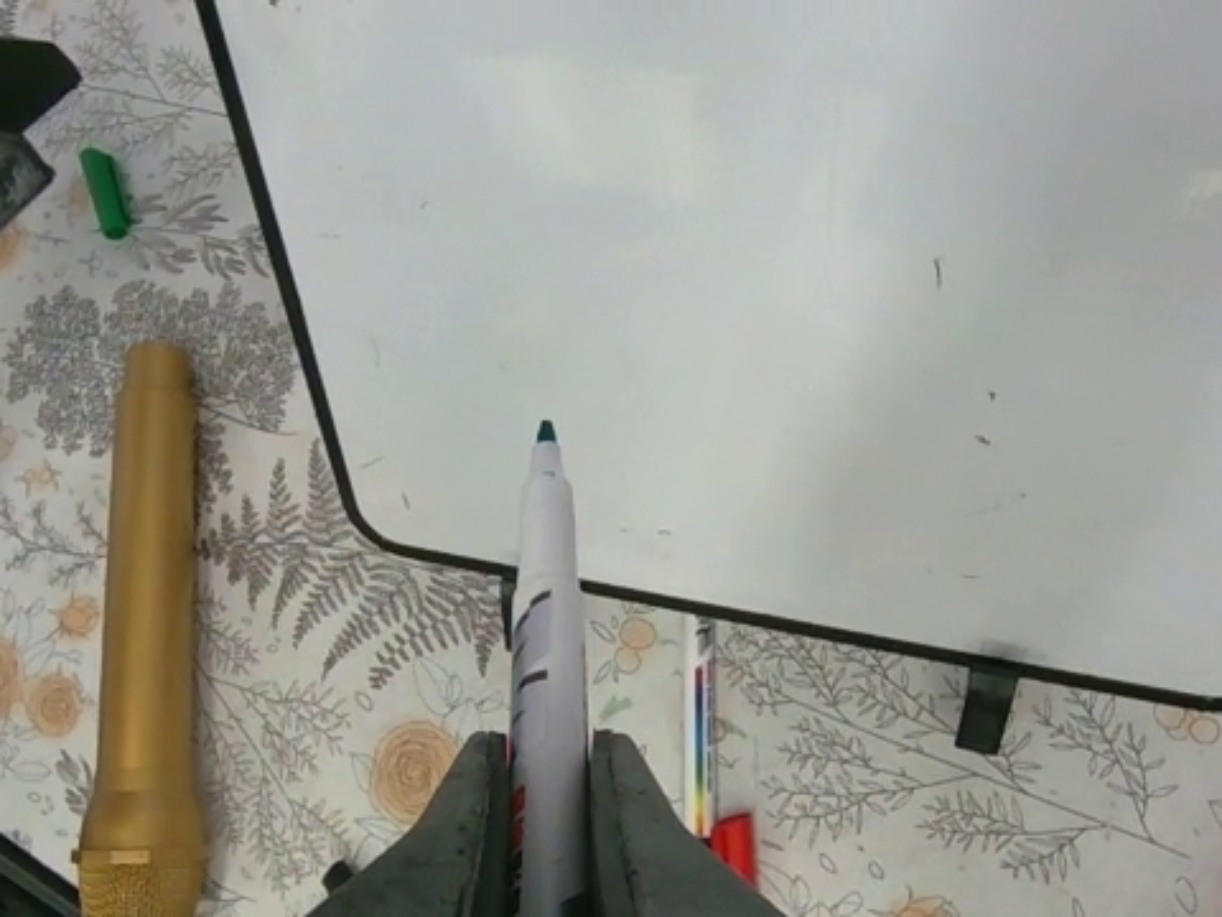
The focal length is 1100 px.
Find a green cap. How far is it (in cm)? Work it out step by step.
Location: (105, 194)
Edges: (96, 148), (122, 239)
Size in the image = √((122 - 96)² + (239 - 148)²) = 95 px
True size ≈ 4.3 cm
Distance from the camera = focal length × true size / size in the image = 1100 × 4.3 / 95 = 49.8 cm
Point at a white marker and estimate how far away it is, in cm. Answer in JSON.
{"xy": [548, 635], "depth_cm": 14.6}
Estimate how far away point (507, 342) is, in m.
0.317
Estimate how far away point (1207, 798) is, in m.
0.329
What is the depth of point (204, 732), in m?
0.445
